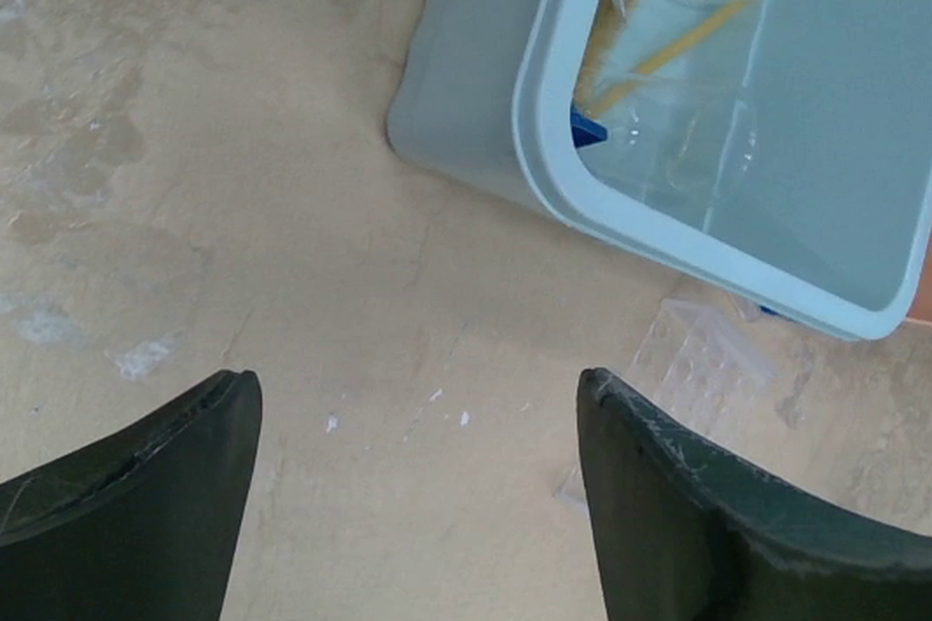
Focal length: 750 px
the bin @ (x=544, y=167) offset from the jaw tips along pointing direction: 0.075m
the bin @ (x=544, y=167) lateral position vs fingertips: 0.032m right
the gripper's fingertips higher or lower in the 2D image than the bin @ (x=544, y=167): lower
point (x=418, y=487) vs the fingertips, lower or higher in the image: lower
